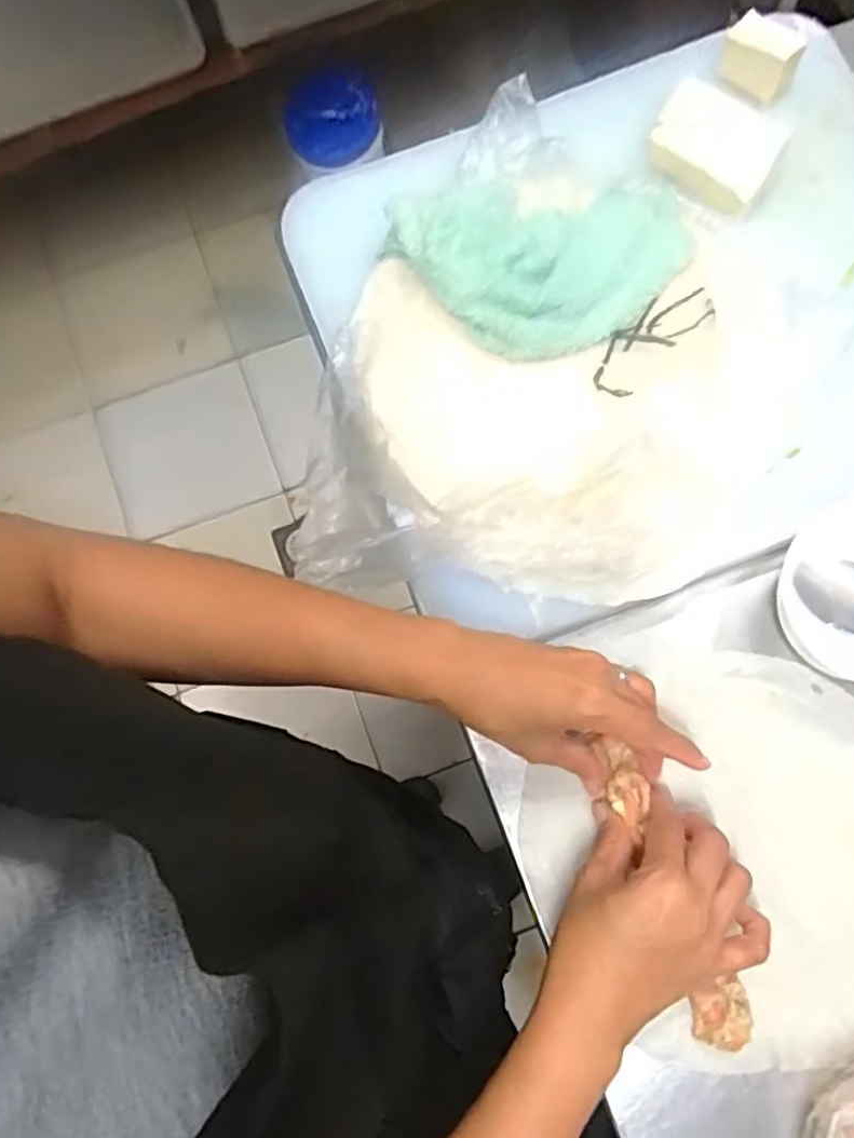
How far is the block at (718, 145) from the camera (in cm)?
44.6
